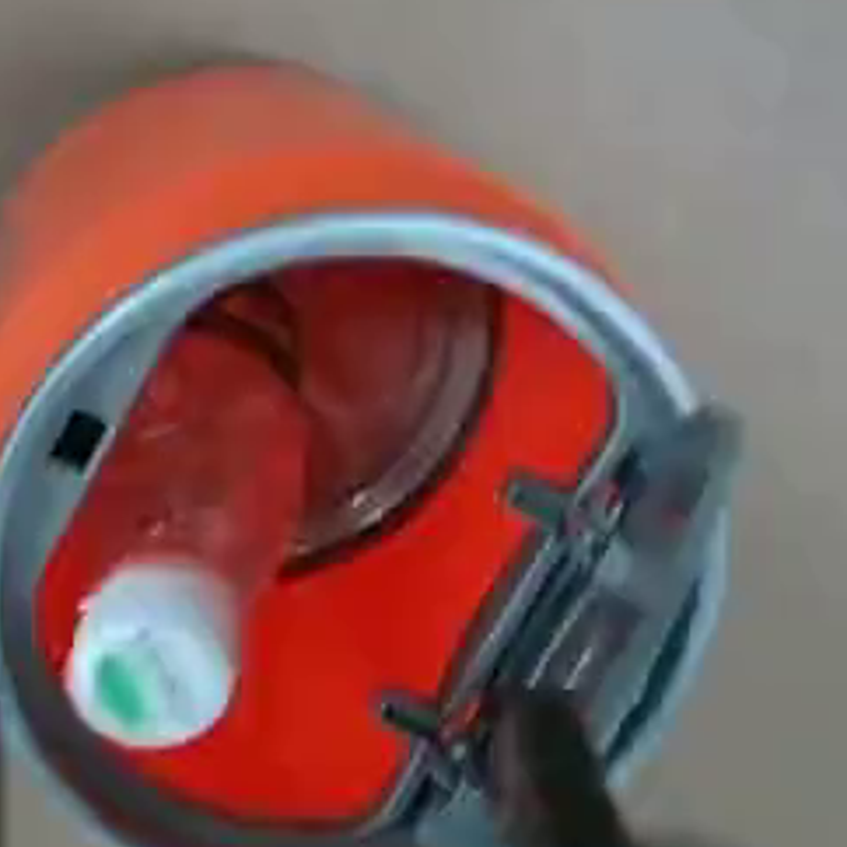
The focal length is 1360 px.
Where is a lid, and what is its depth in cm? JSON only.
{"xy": [152, 670], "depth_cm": 25.4}
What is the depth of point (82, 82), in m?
0.457
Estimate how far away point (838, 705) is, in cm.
56.8
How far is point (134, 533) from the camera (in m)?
0.287
